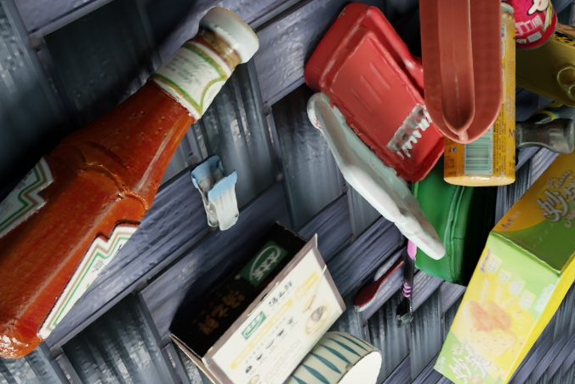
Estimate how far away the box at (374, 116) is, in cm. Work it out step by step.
Endpoints: (319, 41), (445, 253)
True size: about 19.1 cm
Size in pixels = sqrt((445 - 319)^2 + (253 - 41)^2) = 247 px
Focal length: about 780 px
Depth = focal length * true size / size in pixels = 780 * 19.1 / 247 = 60.3 cm
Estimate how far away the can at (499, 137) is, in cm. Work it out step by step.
Endpoints: (502, 3), (501, 185)
True size: about 14.9 cm
Size in pixels = sqrt((502 - 501)^2 + (185 - 3)^2) = 182 px
Depth = focal length * true size / size in pixels = 780 * 14.9 / 182 = 63.9 cm
